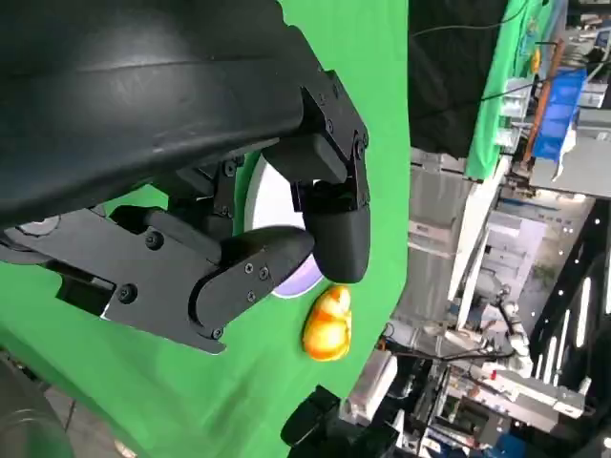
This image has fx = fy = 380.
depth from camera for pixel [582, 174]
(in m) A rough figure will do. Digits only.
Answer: 1.4
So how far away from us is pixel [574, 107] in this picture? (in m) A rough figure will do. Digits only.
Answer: 1.0
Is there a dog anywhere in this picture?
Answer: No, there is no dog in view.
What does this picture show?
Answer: It shows a sideways view of a black robot gripper above a bright green cloth, partly hiding a white and lilac dish beside a shiny orange-brown item that looks like a bread roll, with a cluttered, brightly lit indoor workspace in the background.
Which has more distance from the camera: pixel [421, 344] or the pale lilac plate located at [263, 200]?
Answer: pixel [421, 344]
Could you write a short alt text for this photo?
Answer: A black robotic gripper reaches over a green-covered table holding a pale round dish and a golden-orange bread-like item, with a busy workshop behind.
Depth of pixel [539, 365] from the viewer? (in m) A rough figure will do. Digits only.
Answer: 4.7
